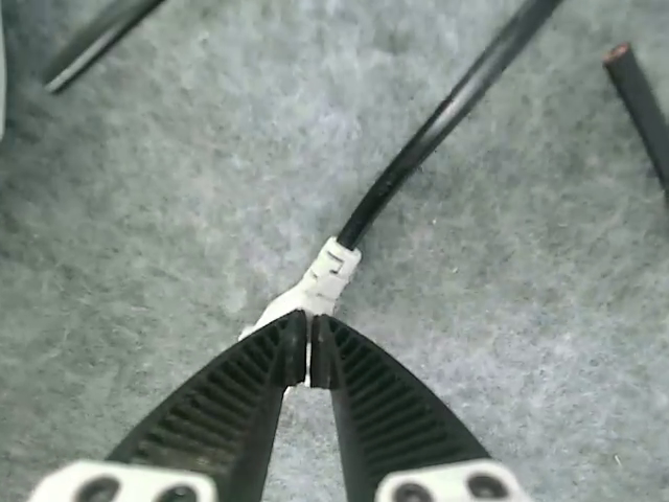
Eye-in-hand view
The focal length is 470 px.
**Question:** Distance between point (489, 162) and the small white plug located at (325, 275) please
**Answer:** 2.1 inches or so.

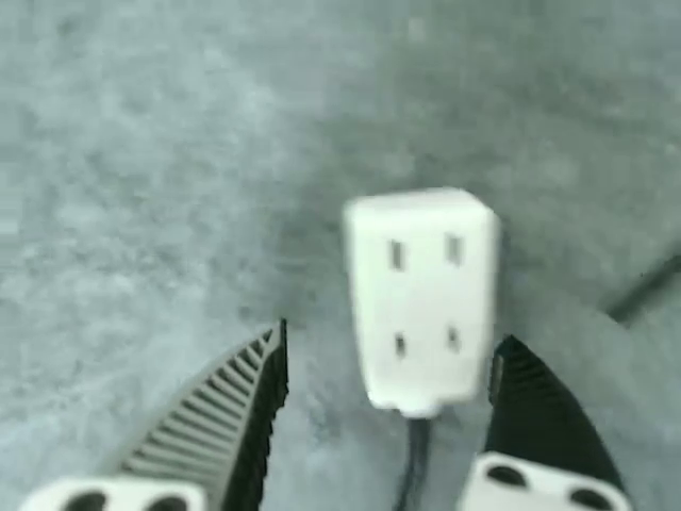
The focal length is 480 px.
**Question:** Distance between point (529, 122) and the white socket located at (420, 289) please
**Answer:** 1.7 inches or so.

